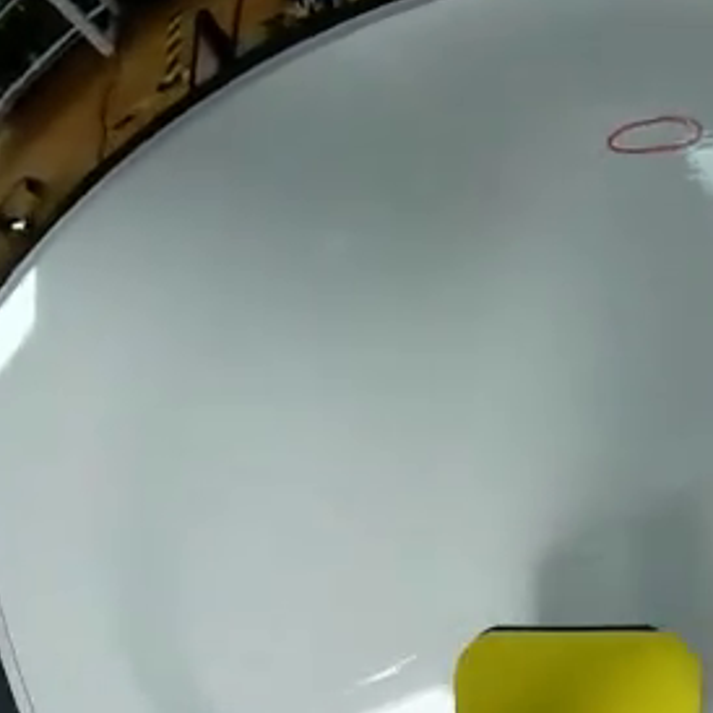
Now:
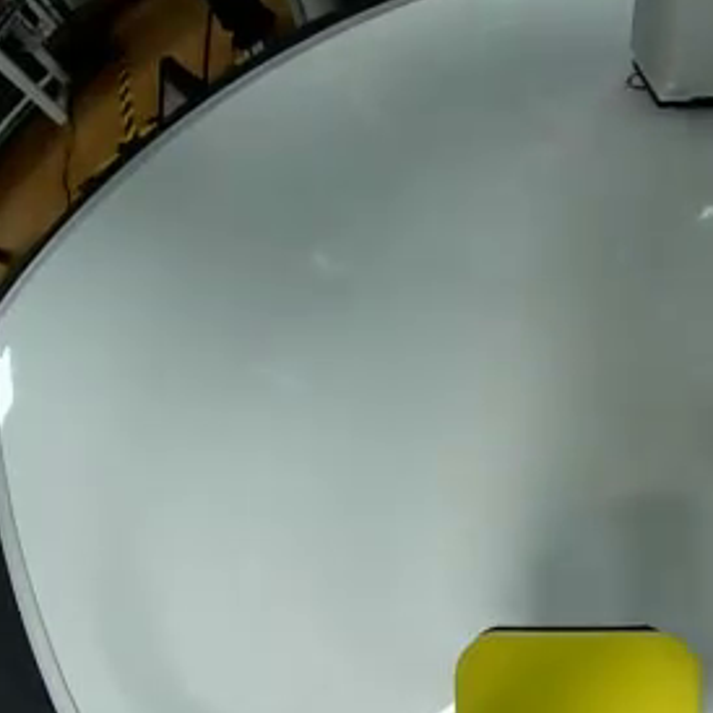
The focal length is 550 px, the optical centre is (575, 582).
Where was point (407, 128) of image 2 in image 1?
[353, 188]
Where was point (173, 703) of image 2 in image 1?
out of view
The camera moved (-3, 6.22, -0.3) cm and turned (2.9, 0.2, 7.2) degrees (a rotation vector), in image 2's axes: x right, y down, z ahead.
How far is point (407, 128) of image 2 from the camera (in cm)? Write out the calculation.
Match in image 1: (353, 188)
Lens distortion: too large to triangulate
Estimated depth ≈ 16.3 cm
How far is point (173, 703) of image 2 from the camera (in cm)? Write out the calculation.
Match in image 1: out of view, so can't triangulate
Estimated depth ≈ 16.7 cm
